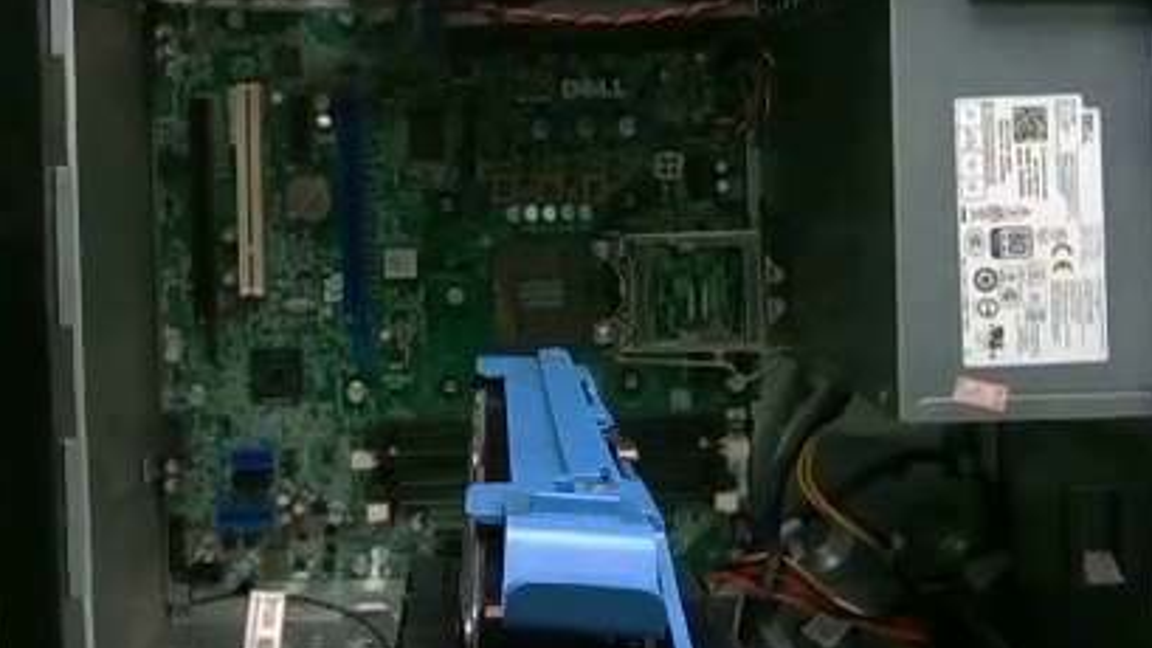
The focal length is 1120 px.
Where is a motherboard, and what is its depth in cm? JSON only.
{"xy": [401, 195], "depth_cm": 46.1}
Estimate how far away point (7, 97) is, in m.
0.304
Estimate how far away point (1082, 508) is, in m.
0.326
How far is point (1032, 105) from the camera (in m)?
0.320
